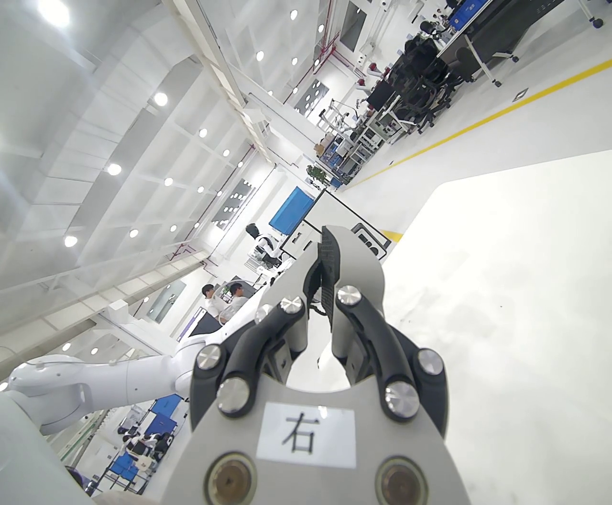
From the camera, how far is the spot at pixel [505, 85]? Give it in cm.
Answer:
226.2 cm.
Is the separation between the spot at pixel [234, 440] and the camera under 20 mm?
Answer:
No.
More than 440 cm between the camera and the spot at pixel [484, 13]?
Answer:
No.
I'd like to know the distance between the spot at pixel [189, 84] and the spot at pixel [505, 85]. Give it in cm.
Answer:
455.0 cm.
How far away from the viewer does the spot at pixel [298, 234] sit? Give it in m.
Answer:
2.142 m.
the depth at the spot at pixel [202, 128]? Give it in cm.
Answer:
479.4 cm.
